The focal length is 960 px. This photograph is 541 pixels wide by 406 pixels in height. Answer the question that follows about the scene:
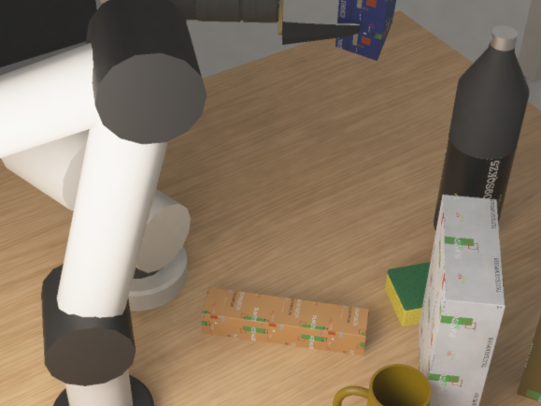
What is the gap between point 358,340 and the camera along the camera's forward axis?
1.135 meters

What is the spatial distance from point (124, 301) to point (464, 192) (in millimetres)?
514

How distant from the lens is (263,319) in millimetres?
1146

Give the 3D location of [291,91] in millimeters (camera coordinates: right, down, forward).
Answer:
(35, -181, 1560)

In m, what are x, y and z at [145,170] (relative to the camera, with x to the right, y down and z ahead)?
(-0.104, -0.027, 0.804)

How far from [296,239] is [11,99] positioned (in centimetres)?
58.9

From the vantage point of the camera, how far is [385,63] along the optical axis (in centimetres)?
162.6

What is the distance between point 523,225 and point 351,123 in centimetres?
32.3

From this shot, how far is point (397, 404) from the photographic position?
1061 mm

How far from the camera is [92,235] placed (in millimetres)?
844

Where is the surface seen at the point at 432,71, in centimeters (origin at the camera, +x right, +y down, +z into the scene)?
(27.2, -22.1, 161.0)

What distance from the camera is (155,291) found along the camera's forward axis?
118.4cm

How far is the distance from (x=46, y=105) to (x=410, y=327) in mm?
592

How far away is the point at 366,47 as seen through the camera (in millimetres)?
1411

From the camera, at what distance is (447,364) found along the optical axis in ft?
3.251

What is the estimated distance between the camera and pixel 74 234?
33.86 inches
